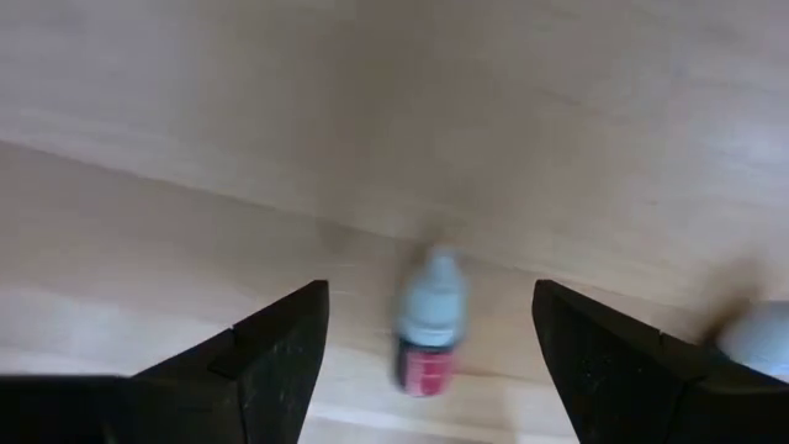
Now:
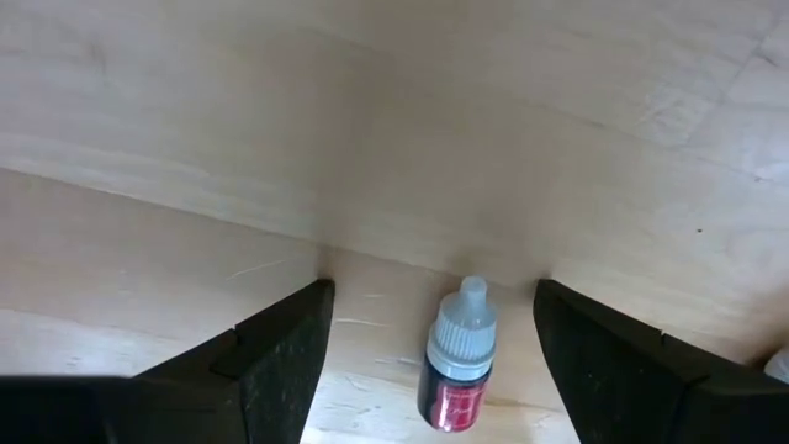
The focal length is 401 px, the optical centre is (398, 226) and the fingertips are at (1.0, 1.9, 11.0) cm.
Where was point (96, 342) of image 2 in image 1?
[91, 319]
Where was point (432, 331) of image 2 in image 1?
[401, 299]
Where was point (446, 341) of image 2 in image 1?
[416, 308]
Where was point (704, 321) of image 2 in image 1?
[662, 292]
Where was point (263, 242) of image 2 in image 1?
[254, 216]
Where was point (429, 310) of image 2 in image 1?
[397, 277]
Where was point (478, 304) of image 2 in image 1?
[447, 271]
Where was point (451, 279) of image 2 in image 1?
[418, 246]
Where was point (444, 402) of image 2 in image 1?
[414, 368]
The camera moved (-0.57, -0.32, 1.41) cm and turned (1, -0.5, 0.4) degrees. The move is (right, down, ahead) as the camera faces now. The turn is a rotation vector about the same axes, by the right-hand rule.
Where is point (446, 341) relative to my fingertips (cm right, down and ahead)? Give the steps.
Same point in image 1: (416, 308)
Lens distortion: small
With the camera's turn undone = (416, 308) rotated by (-1, 0.5, -0.4) degrees = (420, 315)
Parallax in x = 420 − 446 = -26 px
Pixels from centre = 420 − 398 = 22 px
Depth = (focal length × move right − pixels from centre × move ahead) / parallax = (401 × (-0.57) − 22 × 1.41) / (-26) = (-228.57 − 31.02) / (-26) = -259.59 / (-26) = 10.0 cm
Right of the camera = (x − centre x) × depth / focal length = (446 − 398) × 10.0 / 401 = 1.2 cm
Down from the camera = (y − centre y) × depth / focal length = (341 − 226) × 10.0 / 401 = 2.9 cm
From the fingertips = (right, down, depth) − fingertips = (1.2, 2.9, 10.0) − (1.0, 1.9, 11.0) = (0.2, 1.0, -1.0) cm
Would the fingertips close on that exact spot? yes
